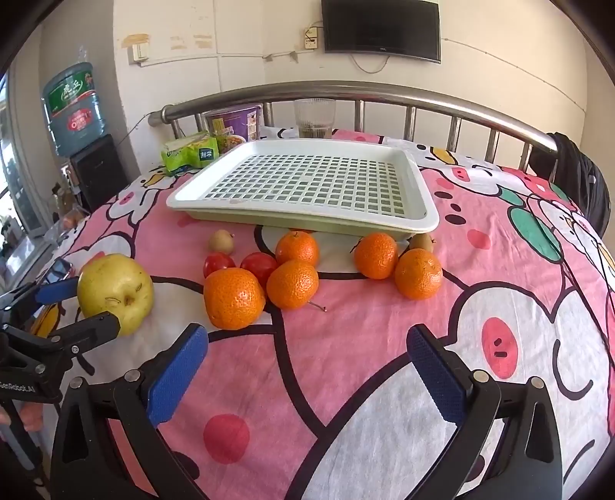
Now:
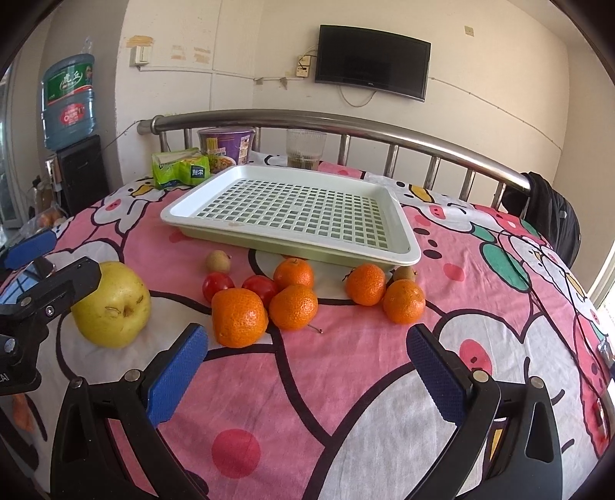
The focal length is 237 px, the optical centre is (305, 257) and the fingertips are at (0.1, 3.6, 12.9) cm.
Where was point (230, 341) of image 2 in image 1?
[222, 323]
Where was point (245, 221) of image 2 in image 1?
[251, 197]
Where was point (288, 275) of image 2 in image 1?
[288, 251]
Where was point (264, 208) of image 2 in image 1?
[273, 182]
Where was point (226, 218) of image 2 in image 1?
[233, 196]
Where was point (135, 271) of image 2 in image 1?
[137, 260]
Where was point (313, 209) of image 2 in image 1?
[324, 178]
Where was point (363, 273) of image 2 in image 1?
[371, 243]
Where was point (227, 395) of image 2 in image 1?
[222, 379]
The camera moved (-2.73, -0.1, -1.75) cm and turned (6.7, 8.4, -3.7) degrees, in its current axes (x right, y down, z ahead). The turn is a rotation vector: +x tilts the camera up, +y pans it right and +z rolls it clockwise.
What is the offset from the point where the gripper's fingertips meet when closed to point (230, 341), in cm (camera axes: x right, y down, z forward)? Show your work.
Same point in image 1: (222, 323)
Lens distortion: small
With the camera's turn undone = (222, 323) rotated by (-6.7, -8.4, 3.7) degrees = (170, 352)
Parallax in x = 170 - 230 = -60 px
Pixels from centre = 170 - 305 = -135 px
Depth = (focal length × move right - pixels from centre × move ahead) / parallax = (237 × (-2.73) - (-135) × (-1.75)) / (-60) = (-647.01 - 236.25) / (-60) = -883.26 / (-60) = 14.7 cm
Right of the camera ≈ -5.1 cm
Down from the camera ≈ 5.7 cm
From the fingertips = (right, down, depth) - fingertips = (-5.1, 5.7, 14.7) - (0.1, 3.6, 12.9) = (-5.2, 2.1, 1.8) cm
Between the fingers? no
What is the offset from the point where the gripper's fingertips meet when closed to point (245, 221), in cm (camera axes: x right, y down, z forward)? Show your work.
Same point in image 1: (251, 197)
Lens distortion: small
With the camera's turn undone = (251, 197) rotated by (-6.7, -8.4, 3.7) degrees = (218, 219)
Parallax in x = 218 - 245 = -27 px
Pixels from centre = 218 - 305 = -87 px
Depth = (focal length × move right - pixels from centre × move ahead) / parallax = (237 × (-2.73) - (-87) × (-1.75)) / (-27) = (-647.01 - 152.25) / (-27) = -799.26 / (-27) = 29.6 cm
Right of the camera ≈ -7.7 cm
Down from the camera ≈ -4.6 cm
From the fingertips = (right, down, depth) - fingertips = (-7.7, -4.6, 29.6) - (0.1, 3.6, 12.9) = (-7.8, -8.2, 16.7) cm
Between the fingers? no
